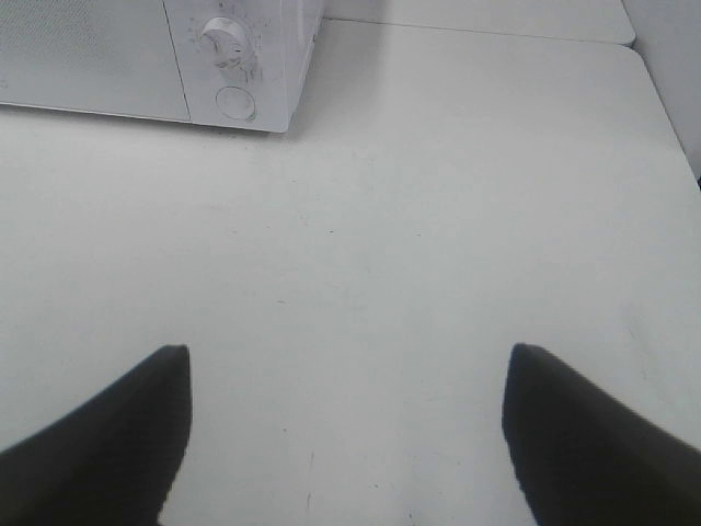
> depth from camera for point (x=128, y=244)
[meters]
0.450 meters
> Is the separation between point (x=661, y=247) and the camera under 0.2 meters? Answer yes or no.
no
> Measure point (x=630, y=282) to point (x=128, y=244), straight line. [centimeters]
41.0 centimeters
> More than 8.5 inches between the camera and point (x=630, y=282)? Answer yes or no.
yes
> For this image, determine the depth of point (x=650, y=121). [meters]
0.590 meters
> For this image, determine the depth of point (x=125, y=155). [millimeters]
516 millimeters
